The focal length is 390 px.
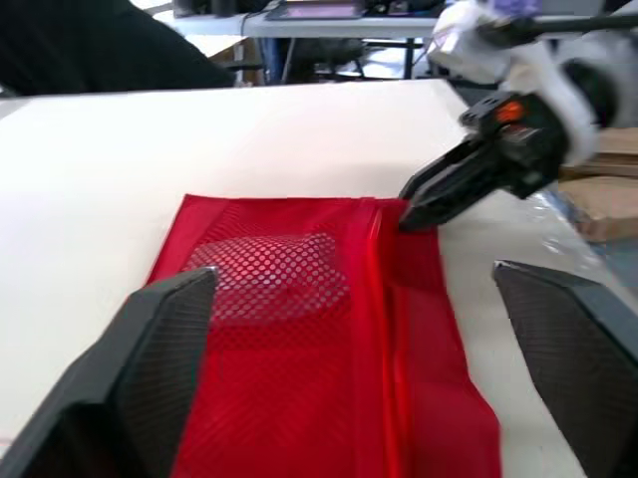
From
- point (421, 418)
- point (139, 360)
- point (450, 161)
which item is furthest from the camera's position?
point (450, 161)

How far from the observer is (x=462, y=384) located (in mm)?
170

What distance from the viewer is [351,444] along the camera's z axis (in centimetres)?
15.1

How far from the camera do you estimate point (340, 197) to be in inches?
11.35

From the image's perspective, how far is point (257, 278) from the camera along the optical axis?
209 mm

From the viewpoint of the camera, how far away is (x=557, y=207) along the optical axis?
0.268 meters

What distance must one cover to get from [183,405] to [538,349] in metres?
0.072

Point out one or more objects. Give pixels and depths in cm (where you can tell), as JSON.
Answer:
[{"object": "desk", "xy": [349, 28], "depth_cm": 94.4}, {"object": "mesh pocket", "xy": [269, 274]}]

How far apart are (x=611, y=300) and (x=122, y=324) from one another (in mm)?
85

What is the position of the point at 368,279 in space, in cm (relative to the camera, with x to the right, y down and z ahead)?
(2.4, 2.1, 21.0)

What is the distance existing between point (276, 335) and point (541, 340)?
5.17 inches

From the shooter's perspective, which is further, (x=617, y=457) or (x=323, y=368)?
(x=323, y=368)

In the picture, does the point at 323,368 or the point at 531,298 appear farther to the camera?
the point at 323,368

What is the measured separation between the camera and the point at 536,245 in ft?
0.794

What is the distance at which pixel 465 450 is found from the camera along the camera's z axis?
0.149m

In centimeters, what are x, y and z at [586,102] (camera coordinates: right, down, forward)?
(14.1, -7.3, 21.1)

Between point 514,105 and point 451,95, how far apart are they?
0.863ft

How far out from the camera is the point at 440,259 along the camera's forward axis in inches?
9.15
